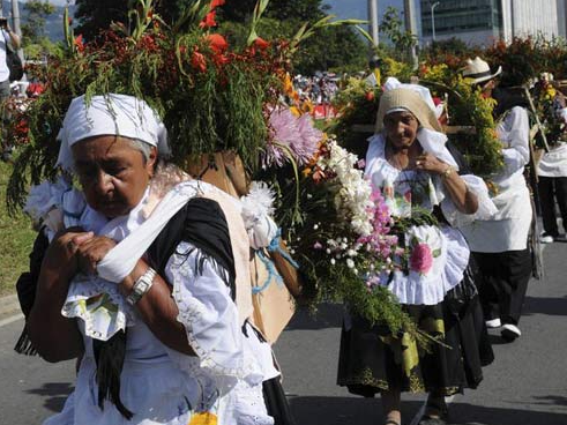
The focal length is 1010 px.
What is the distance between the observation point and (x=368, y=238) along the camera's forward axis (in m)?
4.07

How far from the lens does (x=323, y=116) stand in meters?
6.80

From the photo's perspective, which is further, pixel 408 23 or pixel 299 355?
pixel 408 23

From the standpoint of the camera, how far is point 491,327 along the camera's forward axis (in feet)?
25.6

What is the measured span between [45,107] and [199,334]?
1.02 m

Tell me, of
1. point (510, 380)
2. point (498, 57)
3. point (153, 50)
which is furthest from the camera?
point (498, 57)

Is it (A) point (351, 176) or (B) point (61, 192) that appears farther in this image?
(A) point (351, 176)

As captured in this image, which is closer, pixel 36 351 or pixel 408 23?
pixel 36 351

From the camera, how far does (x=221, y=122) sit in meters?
3.08

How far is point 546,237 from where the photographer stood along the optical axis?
1218cm

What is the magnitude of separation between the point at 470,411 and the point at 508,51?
4.36 m

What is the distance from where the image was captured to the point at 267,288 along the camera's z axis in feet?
11.6

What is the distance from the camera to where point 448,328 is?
17.6 feet

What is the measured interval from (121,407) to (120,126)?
754mm

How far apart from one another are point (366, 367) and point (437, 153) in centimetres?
116

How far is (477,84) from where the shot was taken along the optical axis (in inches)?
282

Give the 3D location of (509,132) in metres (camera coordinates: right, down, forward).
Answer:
(1.72, -0.61, 7.68)

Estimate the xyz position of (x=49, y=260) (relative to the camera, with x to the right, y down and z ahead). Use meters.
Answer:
(-0.62, 0.13, 2.71)

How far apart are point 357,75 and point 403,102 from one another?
1103mm

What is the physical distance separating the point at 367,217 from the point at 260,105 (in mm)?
1099

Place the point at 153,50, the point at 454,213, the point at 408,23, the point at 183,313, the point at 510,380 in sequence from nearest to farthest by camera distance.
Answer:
the point at 183,313, the point at 153,50, the point at 454,213, the point at 510,380, the point at 408,23

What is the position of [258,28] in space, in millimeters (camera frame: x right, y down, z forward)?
(-84, -613, 3370)

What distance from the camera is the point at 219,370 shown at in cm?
266
